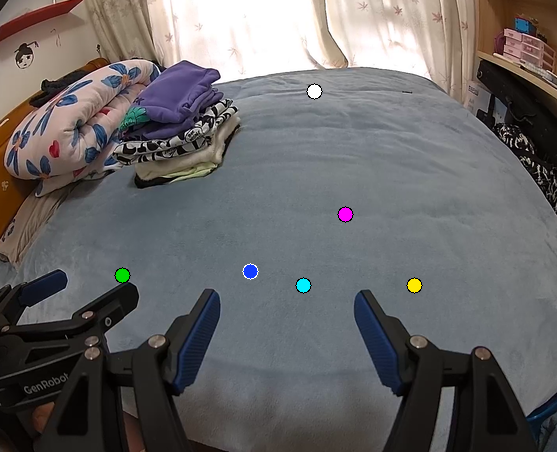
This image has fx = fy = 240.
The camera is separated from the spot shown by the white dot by 84.1 cm.
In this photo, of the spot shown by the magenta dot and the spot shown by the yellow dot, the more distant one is the spot shown by the magenta dot.
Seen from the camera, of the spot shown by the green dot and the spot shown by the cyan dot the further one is the spot shown by the green dot.
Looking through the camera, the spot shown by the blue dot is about 34.4 cm away.
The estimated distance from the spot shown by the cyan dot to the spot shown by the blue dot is 8.1 cm.
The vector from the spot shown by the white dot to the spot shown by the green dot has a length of 88.9 cm.
